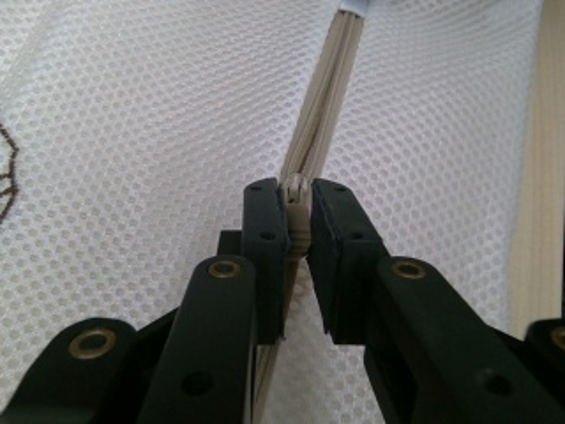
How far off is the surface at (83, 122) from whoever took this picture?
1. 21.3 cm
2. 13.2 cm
2. 13.2 cm
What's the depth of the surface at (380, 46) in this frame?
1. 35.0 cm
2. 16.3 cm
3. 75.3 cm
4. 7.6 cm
2. 16.3 cm
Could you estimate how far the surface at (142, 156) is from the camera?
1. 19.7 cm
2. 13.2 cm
2. 13.2 cm
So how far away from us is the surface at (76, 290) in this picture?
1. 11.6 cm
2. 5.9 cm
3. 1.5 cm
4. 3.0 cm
1. 11.6 cm
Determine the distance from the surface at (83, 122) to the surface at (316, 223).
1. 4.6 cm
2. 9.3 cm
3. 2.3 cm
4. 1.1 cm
2. 9.3 cm
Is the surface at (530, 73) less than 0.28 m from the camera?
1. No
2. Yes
2. Yes
